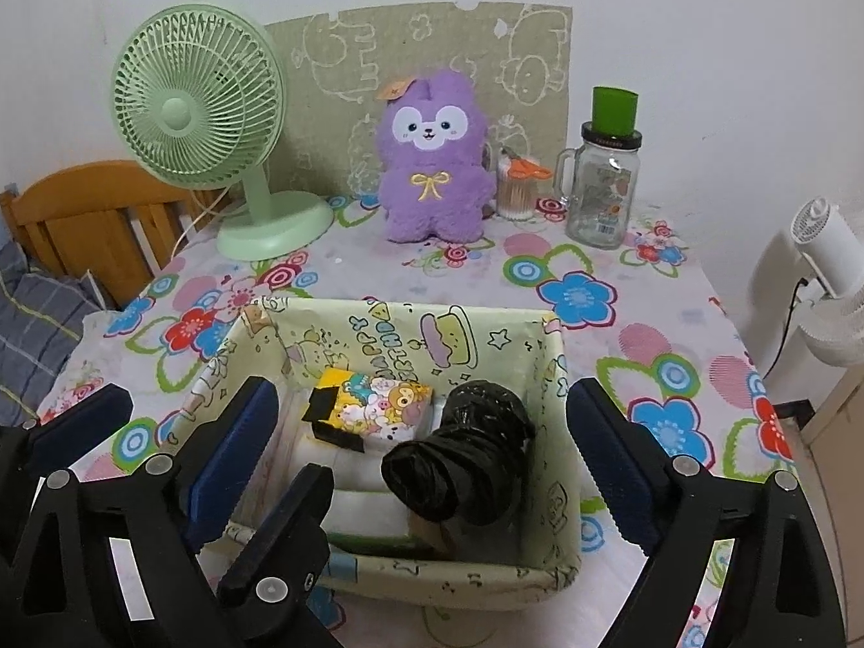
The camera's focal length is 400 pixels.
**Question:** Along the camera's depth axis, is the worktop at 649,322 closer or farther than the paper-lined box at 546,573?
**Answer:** farther

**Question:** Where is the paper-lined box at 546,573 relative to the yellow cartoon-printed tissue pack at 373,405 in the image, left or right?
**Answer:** right

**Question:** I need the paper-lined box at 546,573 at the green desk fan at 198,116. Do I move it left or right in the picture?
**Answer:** left

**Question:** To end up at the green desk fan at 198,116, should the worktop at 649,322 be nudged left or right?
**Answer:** left

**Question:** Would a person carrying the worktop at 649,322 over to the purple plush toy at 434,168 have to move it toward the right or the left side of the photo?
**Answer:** left

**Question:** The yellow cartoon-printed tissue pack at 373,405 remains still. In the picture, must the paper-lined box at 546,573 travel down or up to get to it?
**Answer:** up

